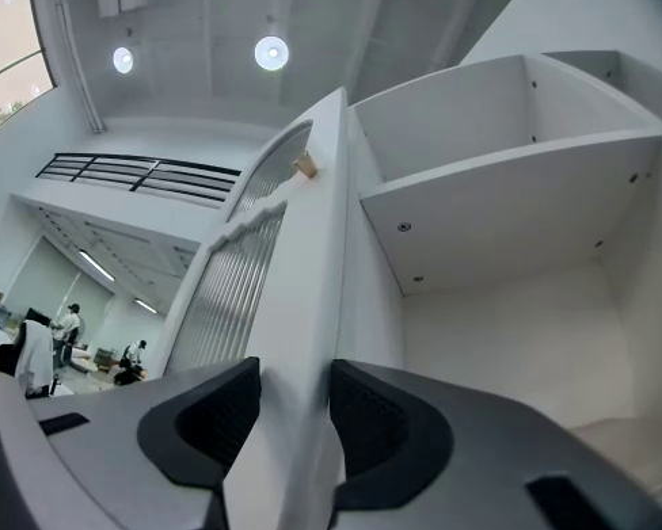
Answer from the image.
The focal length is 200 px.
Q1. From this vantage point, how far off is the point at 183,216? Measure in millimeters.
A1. I'd say 1743 mm.

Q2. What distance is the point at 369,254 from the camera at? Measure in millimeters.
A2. Roughly 209 mm from the viewpoint.

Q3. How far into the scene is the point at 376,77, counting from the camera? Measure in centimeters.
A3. 309.3 cm from the camera.

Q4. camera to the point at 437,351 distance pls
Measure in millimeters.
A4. The camera is 310 mm from the point at 437,351.

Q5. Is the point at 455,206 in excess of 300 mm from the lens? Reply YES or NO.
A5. NO

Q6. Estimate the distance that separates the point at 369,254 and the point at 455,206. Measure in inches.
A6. Straight line: 4.1 in.

